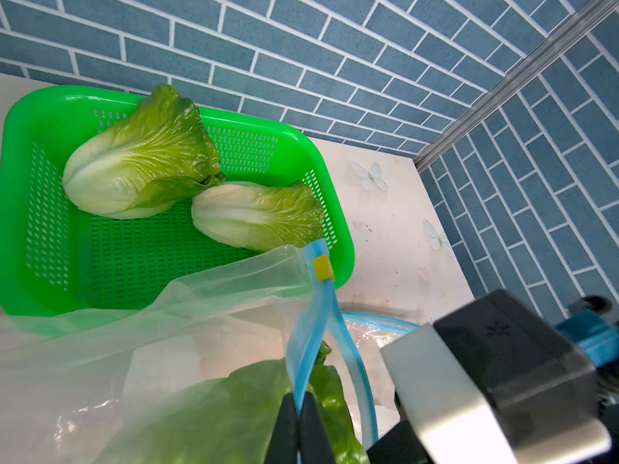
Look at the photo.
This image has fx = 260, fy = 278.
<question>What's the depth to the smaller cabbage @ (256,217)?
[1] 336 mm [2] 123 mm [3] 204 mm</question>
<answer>1</answer>
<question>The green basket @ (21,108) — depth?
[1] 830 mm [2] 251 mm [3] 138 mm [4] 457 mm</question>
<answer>2</answer>
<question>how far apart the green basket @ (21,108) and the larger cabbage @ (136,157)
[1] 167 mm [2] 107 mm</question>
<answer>2</answer>
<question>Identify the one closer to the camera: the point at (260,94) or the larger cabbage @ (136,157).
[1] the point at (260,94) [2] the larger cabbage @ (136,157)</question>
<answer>2</answer>
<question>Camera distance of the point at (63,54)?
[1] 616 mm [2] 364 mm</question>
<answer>2</answer>
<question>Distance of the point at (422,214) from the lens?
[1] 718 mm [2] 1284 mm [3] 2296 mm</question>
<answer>1</answer>
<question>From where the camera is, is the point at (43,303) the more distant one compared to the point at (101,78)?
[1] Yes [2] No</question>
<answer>2</answer>
